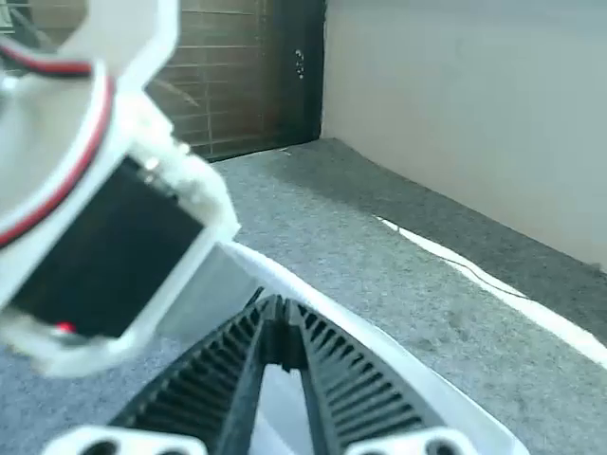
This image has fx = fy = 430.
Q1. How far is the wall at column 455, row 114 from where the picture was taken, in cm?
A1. It's 58.0 centimeters away.

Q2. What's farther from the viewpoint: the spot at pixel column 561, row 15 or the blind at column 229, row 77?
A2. The blind at column 229, row 77, it's more distant.

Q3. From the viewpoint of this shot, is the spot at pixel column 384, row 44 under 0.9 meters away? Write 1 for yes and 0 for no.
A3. 1

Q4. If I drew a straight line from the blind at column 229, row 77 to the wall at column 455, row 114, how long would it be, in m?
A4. I'd say 0.372 meters.

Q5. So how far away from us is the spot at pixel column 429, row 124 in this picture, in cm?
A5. 62.0 centimeters, roughly.

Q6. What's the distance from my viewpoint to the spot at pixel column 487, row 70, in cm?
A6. Approximately 52.4 centimeters.

